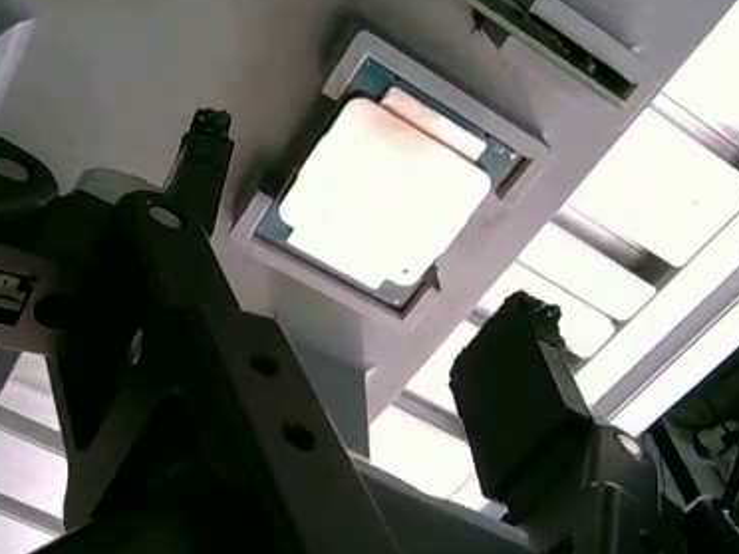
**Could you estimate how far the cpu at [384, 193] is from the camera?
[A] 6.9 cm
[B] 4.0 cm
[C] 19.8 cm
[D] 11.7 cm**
C

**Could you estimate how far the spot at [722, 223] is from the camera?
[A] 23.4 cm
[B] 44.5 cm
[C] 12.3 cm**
A

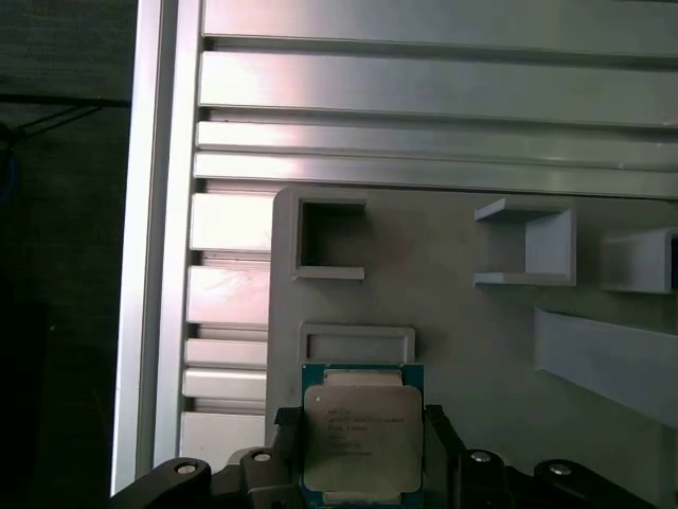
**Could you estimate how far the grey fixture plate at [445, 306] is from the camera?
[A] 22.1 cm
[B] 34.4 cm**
A

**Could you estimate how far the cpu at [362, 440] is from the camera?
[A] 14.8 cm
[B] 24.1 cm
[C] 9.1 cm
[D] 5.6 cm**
A

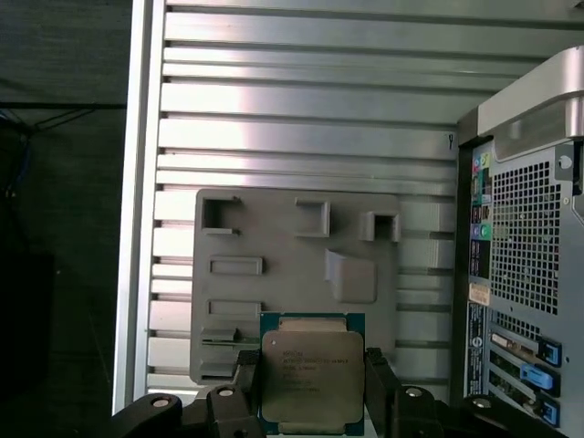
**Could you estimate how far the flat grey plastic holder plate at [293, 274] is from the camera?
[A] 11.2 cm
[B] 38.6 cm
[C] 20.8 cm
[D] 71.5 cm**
B

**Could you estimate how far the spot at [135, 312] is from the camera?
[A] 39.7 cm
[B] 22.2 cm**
A

